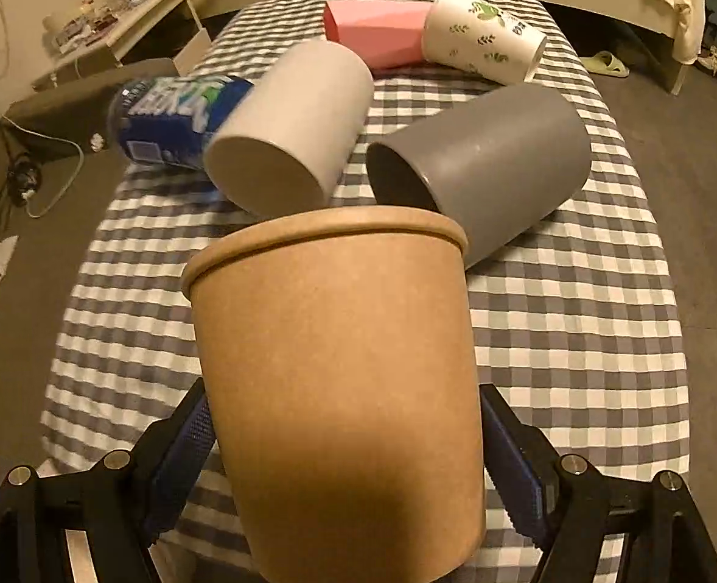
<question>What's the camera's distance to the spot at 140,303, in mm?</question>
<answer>203 millimetres.</answer>
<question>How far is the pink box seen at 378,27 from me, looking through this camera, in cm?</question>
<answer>22.2 centimetres.</answer>
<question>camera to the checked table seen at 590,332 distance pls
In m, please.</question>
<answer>0.163 metres.</answer>
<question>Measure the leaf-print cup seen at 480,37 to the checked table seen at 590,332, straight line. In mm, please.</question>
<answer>205 millimetres.</answer>
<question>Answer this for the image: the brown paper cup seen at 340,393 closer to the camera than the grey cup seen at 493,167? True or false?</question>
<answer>True.</answer>
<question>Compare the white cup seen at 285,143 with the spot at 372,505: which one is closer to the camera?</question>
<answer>The spot at 372,505.</answer>
